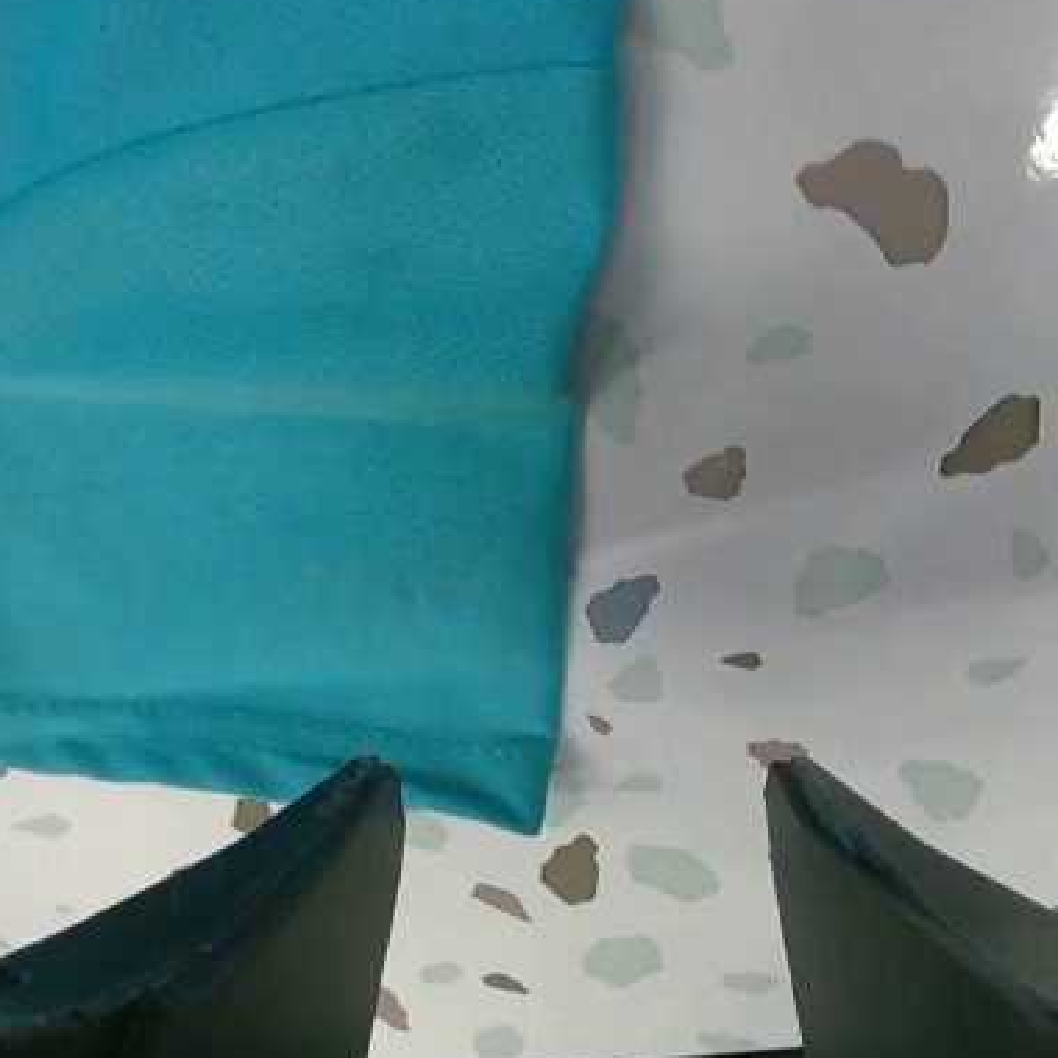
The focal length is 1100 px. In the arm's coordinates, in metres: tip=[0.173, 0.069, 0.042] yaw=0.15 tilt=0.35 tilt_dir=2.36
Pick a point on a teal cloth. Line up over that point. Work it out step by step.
Teal cloth: at (132, 299)
Going straight down, the gripper lands at: (630, 627)
Offset right in the image ≈ -0.072 m
Offset up in the image ≈ 0.052 m
Image right, in the arm's axes = (cos(yaw), sin(yaw)) = (cos(0.15), sin(0.15)) = (0.989, 0.149)
Image up, in the arm's axes = (-sin(yaw), cos(yaw)) = (-0.149, 0.989)
Move = offset right × image right + offset up × image up = -0.072 × (0.989, 0.149) + 0.052 × (-0.149, 0.989) = (-0.079, 0.041) m
New position = tip + move = (0.173, 0.069) + (-0.079, 0.041) = (0.094, 0.110) m
Length of the move = √((-0.079)² + 0.041²) = 0.089 m
Lined up already (within 0.02 m)? 0.089 ≥ 0.02, so no
